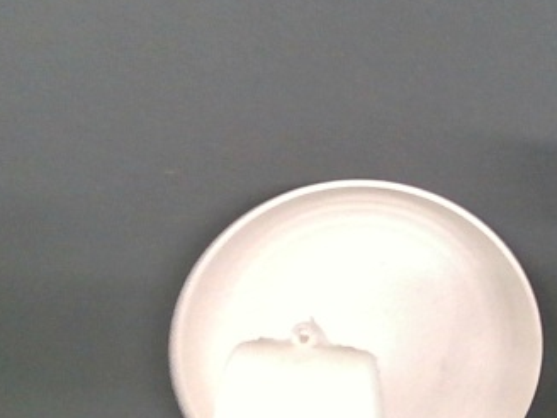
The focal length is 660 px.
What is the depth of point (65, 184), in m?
0.353
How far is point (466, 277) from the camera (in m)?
0.358
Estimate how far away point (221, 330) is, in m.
0.361
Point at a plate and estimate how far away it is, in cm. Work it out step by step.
Pixel: (399, 274)
Edges: (187, 280), (535, 386)
Size in the image = √((535 - 187)² + (386 - 280)²) = 364 px
True size ≈ 19.7 cm
Distance from the camera = focal length × true size / size in the image = 660 × 19.7 / 364 = 35.7 cm
